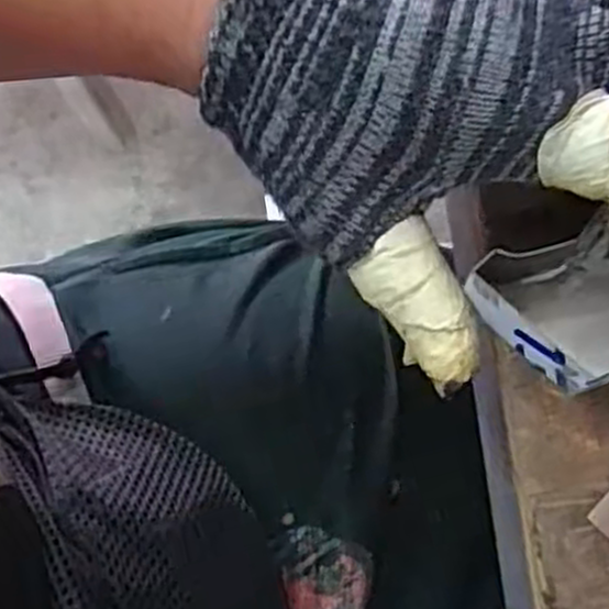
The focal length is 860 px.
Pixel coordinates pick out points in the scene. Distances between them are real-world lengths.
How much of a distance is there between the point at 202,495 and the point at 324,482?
6.7 centimetres

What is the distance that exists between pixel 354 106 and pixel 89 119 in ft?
3.199

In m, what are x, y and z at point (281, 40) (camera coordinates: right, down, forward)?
(-0.006, -0.071, 0.237)

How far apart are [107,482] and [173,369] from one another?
73 millimetres

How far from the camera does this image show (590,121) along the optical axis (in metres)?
0.220

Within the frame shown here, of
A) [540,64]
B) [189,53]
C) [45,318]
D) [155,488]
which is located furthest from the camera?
[45,318]

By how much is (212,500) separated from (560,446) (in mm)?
163

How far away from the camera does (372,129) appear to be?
9.21 inches

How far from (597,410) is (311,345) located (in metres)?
0.175

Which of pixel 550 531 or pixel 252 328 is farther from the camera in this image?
pixel 252 328

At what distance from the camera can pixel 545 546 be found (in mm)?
243

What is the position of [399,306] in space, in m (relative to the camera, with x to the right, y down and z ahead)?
(0.028, 0.001, 0.252)

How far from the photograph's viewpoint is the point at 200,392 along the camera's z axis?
397 mm

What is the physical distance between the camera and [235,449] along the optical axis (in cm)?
39.6

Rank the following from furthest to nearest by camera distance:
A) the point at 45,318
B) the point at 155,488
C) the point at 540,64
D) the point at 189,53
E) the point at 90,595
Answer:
the point at 45,318
the point at 155,488
the point at 90,595
the point at 189,53
the point at 540,64

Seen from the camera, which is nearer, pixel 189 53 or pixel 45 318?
pixel 189 53

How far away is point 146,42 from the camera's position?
0.829ft

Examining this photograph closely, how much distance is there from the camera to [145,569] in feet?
1.054

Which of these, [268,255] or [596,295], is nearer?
[596,295]

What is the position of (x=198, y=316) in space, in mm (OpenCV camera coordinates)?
(-49, 6, 406)

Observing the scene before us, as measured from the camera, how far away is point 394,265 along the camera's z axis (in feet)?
0.815

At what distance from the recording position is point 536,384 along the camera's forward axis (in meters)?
0.257

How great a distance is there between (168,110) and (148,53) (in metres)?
0.951
